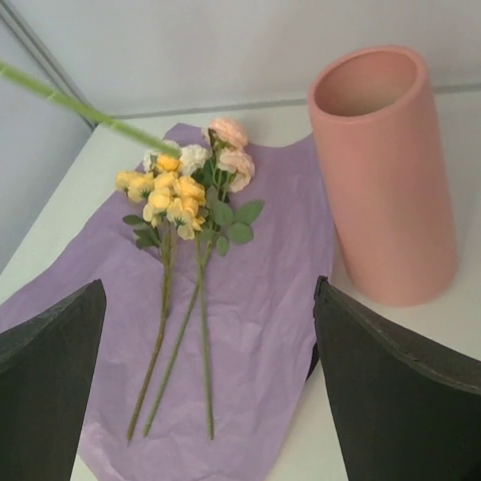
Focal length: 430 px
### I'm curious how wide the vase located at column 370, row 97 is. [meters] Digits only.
0.095

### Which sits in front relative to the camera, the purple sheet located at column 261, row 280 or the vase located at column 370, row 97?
vase

